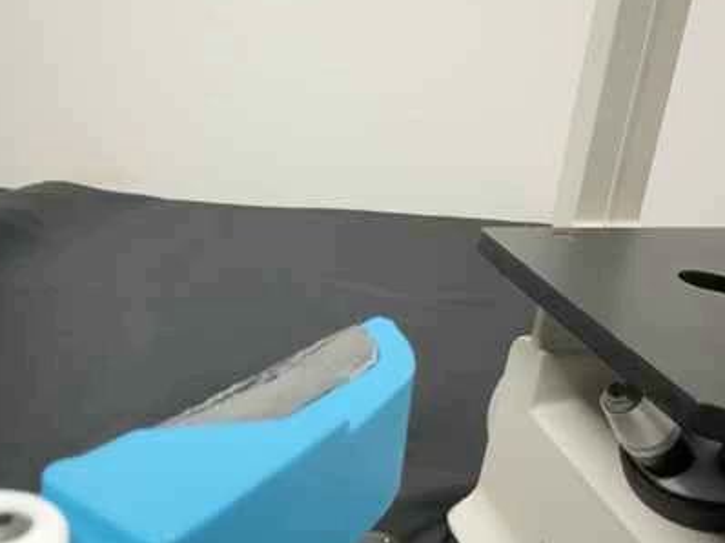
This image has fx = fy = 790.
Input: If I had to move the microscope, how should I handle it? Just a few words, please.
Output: Gently, with two hands, kept upright.
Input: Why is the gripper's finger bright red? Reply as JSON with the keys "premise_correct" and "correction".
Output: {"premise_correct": false, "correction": "The finger is bright blue with a grey pad, not red."}
Input: How far away does pixel (357,2) sit from the point where this was shot? Use cm. A rough figure will do.
Output: Approximately 106 cm.
Input: Estimate the distance that separates the microscope stage @ (693,314) and pixel (653,358). Use cm. A rough figure will do.
Output: Approximately 6 cm.
Input: what depth is pixel (243,367) at
Use cm. A rough figure will do.
Output: Approximately 67 cm.
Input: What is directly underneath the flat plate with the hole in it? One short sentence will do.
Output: A metallic microscope objective lens is underneath the plate.
Input: Along the viewing direction, how far away is the microscope stage @ (693,314)? Use cm. A rough figure will do.
Output: Approximately 33 cm.
